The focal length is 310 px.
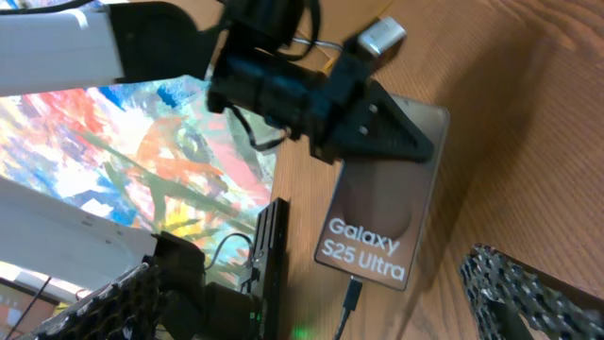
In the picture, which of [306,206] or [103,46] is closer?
[103,46]

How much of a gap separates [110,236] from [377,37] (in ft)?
1.021

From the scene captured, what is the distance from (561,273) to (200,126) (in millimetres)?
850

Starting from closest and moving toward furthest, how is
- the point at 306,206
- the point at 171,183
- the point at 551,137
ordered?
1. the point at 551,137
2. the point at 306,206
3. the point at 171,183

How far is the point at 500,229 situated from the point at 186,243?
0.978 ft

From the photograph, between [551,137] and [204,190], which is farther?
[204,190]

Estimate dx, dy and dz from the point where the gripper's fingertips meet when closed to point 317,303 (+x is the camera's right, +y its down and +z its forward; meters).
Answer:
(0.020, 0.112, 0.237)

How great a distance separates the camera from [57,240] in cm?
27.0

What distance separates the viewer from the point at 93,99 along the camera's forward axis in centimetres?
84.4

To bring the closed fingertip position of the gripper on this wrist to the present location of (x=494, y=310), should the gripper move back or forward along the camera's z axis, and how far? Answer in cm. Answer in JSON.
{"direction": "back", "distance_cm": 2.4}

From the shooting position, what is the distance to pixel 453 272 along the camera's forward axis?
229mm

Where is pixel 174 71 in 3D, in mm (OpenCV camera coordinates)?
(-98, -76, 240)

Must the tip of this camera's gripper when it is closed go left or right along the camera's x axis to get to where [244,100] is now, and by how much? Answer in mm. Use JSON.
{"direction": "left", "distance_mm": 47}

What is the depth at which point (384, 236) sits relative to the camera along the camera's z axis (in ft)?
0.803

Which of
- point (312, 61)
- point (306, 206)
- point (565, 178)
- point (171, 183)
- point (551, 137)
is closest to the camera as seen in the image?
point (565, 178)

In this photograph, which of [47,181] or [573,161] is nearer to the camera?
[573,161]

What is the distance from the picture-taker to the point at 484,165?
0.256 metres

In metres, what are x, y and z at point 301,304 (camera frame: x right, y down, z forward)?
(0.003, 0.156, 0.351)

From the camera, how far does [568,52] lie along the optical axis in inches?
9.87

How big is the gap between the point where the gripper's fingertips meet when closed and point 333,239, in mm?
157

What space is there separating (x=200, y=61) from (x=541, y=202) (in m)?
0.269

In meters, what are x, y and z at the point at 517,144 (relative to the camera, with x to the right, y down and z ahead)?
(0.174, -0.019, 0.243)

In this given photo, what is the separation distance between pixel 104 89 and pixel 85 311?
0.928m

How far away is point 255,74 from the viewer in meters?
0.262

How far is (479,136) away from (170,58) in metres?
0.273

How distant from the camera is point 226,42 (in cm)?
26.8

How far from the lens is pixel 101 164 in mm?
999
